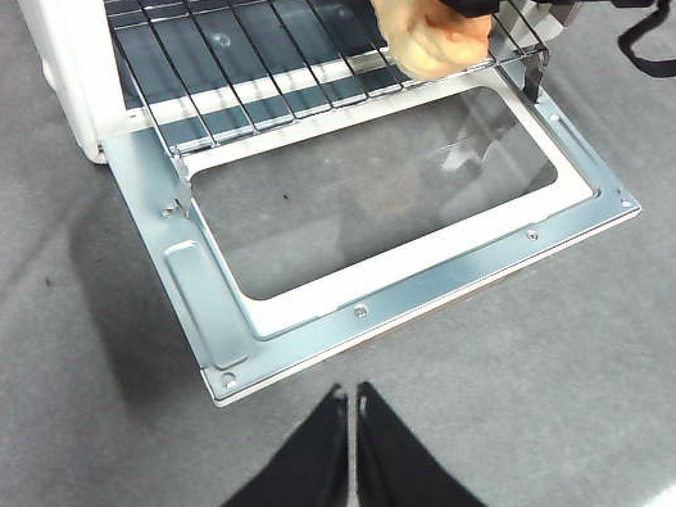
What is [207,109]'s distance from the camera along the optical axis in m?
0.342

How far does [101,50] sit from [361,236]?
7.05 inches

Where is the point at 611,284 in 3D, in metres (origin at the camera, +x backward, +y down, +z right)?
(-0.389, 0.021, 0.184)

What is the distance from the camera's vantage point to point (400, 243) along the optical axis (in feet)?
1.230

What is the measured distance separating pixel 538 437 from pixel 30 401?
270mm

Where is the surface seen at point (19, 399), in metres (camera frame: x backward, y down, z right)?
(-0.290, 0.072, -0.156)

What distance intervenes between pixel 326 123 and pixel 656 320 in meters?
0.254

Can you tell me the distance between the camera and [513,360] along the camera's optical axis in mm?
349

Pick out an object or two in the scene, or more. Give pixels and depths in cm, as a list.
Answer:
- bread (427,36): 27.8 cm
- rack (243,42): 40.2 cm
- open door (382,227): 37.8 cm

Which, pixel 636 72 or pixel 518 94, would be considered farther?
pixel 636 72

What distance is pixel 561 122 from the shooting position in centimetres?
40.6

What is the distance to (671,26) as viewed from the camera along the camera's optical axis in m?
0.543

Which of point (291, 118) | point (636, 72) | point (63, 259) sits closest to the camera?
point (63, 259)

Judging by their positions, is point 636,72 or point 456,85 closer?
point 456,85

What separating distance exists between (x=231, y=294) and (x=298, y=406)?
72mm

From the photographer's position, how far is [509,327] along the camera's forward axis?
14.15 inches

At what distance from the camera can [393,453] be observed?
0.287ft

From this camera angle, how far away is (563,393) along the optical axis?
1.130 ft
